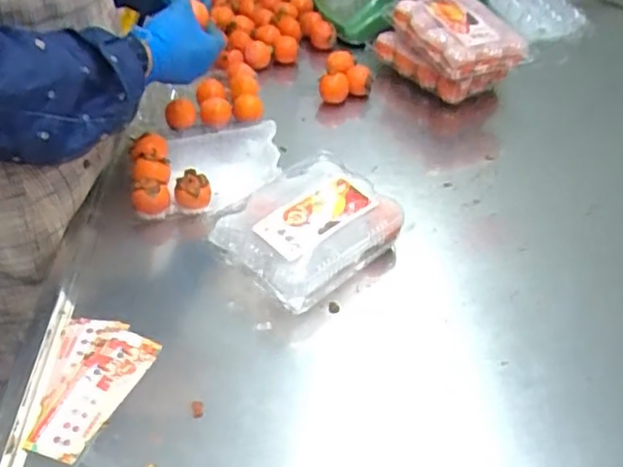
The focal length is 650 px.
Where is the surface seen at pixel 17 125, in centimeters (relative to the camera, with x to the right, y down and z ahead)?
(-25.0, -9.2, 55.1)

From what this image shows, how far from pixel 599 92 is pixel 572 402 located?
34.84 inches

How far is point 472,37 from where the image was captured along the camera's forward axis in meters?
0.95

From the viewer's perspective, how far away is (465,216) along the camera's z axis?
0.80 meters

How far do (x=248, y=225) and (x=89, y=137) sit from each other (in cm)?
17.9

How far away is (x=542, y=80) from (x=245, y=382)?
91.4 centimetres

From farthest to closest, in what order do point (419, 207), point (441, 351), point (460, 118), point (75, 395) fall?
1. point (460, 118)
2. point (419, 207)
3. point (441, 351)
4. point (75, 395)

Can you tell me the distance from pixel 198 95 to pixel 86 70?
0.30m

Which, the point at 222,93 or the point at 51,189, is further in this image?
the point at 222,93

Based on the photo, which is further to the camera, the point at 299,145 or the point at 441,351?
the point at 299,145

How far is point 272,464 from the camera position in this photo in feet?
1.79

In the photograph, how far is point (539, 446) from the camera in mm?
573

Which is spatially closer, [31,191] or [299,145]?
[31,191]

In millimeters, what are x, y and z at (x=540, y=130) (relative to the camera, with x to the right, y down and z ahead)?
(485, -217, 1367)

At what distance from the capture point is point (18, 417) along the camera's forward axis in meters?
0.56

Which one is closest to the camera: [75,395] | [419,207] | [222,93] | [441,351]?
[75,395]

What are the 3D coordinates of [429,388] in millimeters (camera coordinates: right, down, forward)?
(113, 148, 616)

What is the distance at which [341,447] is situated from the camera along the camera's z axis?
56.4 centimetres

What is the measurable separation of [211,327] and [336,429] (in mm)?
194

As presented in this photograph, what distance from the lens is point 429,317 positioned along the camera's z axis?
679mm

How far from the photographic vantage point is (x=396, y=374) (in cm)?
63.3

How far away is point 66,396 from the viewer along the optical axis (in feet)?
1.91

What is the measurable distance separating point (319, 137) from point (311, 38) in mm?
234
